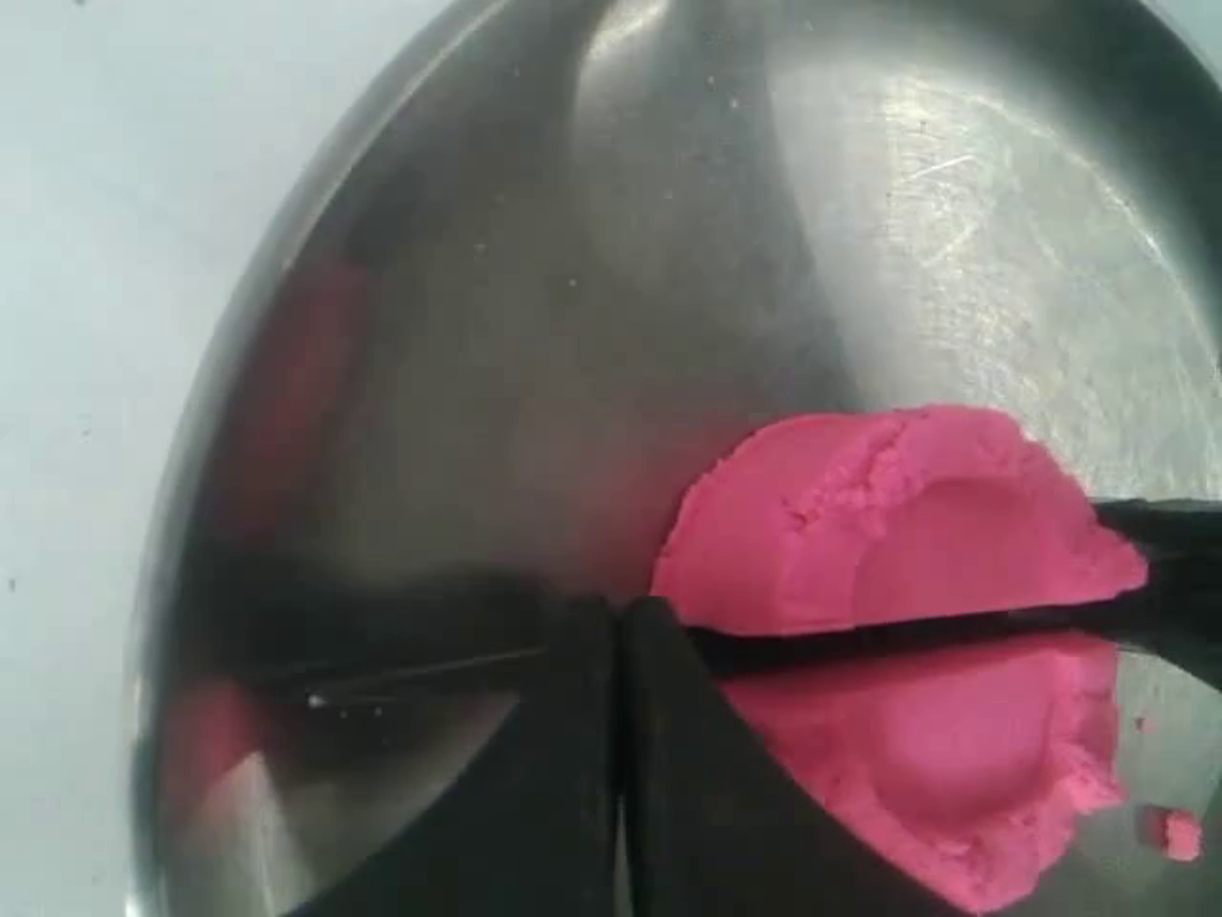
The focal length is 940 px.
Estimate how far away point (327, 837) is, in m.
0.12
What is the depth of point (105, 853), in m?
0.11
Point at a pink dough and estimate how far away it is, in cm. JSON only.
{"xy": [842, 520], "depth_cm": 12.4}
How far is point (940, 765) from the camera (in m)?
0.13
